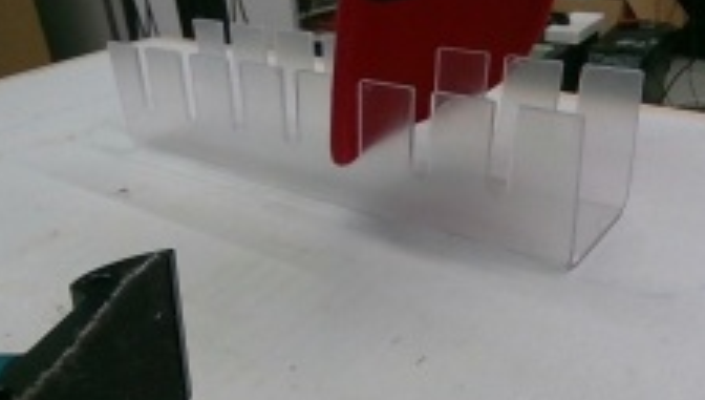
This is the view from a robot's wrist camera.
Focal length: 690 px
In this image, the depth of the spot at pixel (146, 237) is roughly 33.0 cm.
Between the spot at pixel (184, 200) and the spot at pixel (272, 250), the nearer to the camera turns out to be the spot at pixel (272, 250).
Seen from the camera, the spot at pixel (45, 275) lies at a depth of 30.7 cm.
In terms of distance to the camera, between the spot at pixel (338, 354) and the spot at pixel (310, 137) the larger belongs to the spot at pixel (310, 137).
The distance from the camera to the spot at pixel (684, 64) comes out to 260.1 cm.
